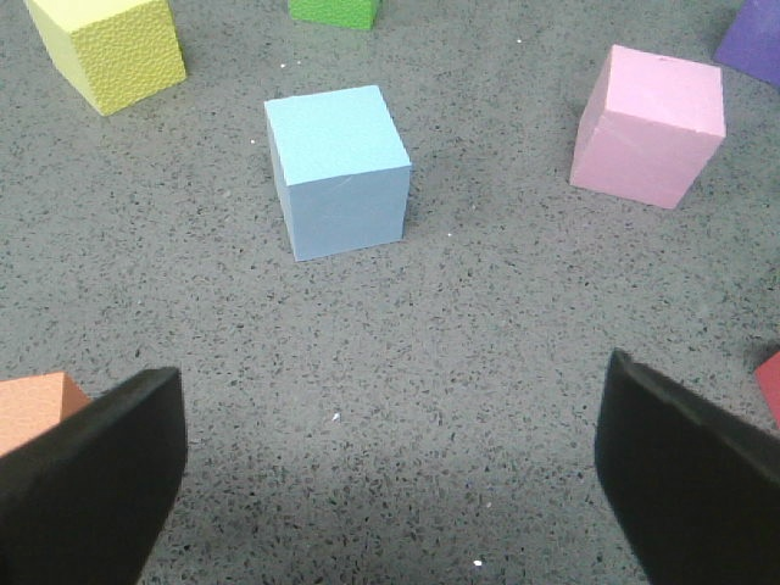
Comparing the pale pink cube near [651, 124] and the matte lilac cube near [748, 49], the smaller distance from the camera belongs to the pale pink cube.
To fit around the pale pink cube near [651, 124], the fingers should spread 3.1in.
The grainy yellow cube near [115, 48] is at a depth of 13.7in.
